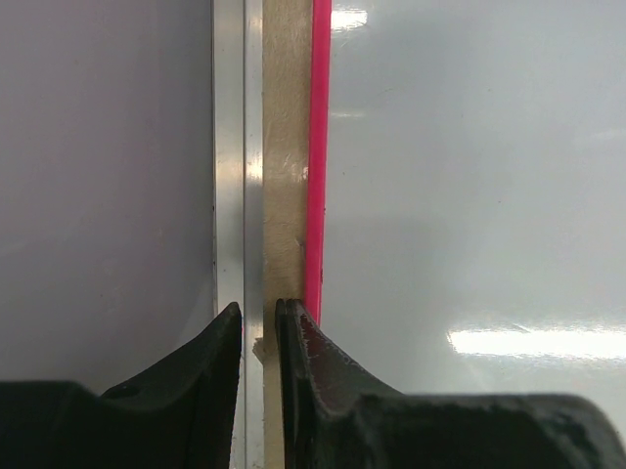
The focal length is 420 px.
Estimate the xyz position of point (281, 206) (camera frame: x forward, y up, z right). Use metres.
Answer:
(0.145, 0.010, -0.011)

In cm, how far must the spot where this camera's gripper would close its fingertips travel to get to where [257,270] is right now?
1.5

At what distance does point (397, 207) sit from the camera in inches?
6.05

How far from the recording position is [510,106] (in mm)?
145

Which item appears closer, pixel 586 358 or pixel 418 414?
pixel 418 414

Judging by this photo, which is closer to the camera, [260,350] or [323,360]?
[323,360]

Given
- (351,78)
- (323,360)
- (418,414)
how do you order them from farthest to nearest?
1. (351,78)
2. (323,360)
3. (418,414)

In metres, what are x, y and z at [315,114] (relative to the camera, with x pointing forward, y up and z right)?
(0.138, 0.039, 0.001)

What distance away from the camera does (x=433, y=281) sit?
16.1cm

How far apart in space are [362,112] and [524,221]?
0.234 ft

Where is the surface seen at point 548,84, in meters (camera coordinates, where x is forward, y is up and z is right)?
(0.143, 0.050, 0.078)

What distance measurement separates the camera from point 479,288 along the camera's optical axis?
0.161m

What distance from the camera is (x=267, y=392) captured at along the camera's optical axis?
16.1 cm

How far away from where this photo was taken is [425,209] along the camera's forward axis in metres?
0.155

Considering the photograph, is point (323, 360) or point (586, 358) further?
point (586, 358)

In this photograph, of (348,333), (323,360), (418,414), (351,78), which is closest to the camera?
(418,414)

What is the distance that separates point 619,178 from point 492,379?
0.085 metres

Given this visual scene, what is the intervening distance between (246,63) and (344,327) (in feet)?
0.331

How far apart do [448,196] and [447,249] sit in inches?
0.79

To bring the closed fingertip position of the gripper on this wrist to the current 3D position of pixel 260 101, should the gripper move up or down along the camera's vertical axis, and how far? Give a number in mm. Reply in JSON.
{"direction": "up", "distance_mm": 70}

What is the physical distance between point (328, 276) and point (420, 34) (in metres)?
0.088

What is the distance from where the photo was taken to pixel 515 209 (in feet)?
0.510

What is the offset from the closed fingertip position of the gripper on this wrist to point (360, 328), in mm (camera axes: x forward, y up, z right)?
(15, -11, 34)

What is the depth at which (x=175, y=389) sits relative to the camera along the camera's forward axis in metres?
0.073

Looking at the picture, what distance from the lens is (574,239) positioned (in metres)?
0.154

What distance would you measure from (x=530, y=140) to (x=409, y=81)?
0.048 m
